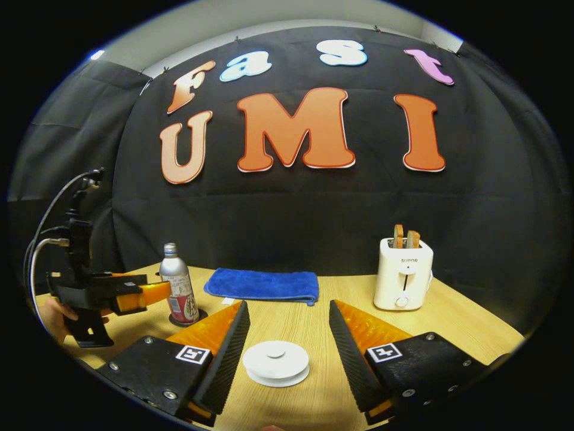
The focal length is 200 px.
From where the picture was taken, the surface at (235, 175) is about 24.1 inches away.
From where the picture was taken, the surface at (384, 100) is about 17.9 inches away.
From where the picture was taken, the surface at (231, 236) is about 26.0 inches away.
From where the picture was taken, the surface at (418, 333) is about 9.0 inches away.
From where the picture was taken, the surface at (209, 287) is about 19.9 inches away.
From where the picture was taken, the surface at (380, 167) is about 20.0 inches away.
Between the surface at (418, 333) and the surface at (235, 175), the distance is 27.6 inches.
